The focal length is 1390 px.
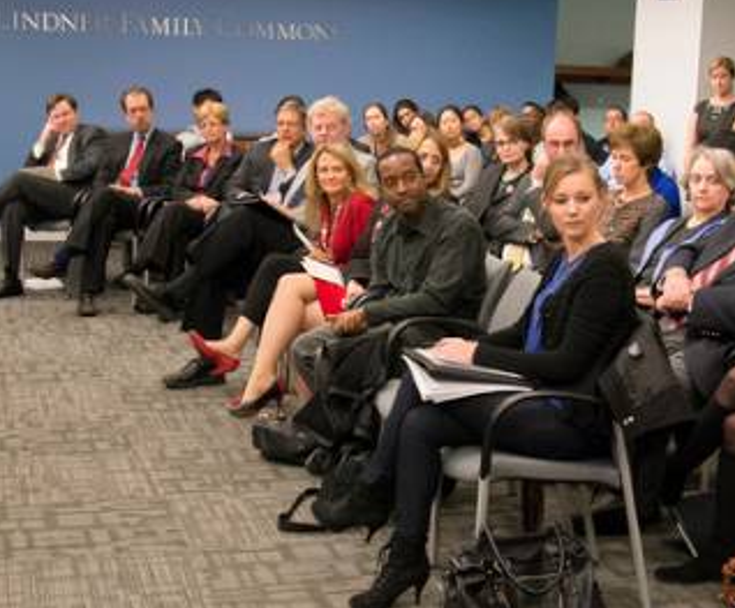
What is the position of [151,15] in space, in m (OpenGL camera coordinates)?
(-2.07, 2.76, -13.61)

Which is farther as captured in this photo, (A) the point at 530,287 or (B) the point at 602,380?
(A) the point at 530,287

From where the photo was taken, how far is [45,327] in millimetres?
8138

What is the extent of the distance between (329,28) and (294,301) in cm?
868

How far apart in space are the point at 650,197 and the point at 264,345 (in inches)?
70.7

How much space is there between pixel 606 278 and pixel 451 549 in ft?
3.63

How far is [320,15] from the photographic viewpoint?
1418 centimetres

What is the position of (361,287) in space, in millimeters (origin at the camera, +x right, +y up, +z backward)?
(-23, 62, -5592)

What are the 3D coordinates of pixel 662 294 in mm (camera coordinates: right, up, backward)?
(1054, 31, -4975)

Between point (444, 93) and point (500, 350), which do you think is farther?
point (444, 93)

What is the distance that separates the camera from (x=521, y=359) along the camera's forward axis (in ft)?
12.7

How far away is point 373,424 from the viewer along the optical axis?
15.3 ft

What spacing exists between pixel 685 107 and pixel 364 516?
756 centimetres

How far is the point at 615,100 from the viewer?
19149 mm

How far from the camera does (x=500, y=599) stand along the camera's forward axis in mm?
3588

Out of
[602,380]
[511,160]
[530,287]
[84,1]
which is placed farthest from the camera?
[84,1]

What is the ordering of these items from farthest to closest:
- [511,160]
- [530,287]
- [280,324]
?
[511,160] > [280,324] > [530,287]

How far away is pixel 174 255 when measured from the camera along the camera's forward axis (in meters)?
8.72

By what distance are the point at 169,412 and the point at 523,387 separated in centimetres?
272

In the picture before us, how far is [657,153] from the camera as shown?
6348 mm

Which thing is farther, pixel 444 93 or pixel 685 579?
pixel 444 93

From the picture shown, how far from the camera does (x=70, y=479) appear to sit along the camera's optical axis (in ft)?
16.8

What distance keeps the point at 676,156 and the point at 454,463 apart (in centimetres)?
802
